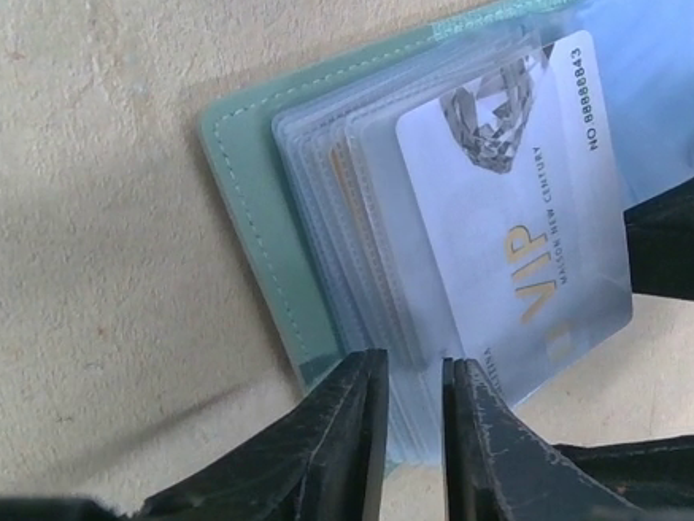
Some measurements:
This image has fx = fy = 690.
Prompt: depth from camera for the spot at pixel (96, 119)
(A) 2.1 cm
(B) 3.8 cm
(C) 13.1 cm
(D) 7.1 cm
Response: C

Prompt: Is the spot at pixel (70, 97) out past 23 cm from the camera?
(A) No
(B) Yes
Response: A

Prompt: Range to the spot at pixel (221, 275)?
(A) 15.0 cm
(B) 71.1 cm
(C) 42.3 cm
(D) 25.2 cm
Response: A

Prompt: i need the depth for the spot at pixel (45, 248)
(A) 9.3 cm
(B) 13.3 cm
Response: B

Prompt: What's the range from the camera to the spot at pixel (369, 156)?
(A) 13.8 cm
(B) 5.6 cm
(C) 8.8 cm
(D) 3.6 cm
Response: A

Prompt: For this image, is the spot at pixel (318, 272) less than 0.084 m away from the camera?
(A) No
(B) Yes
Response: A

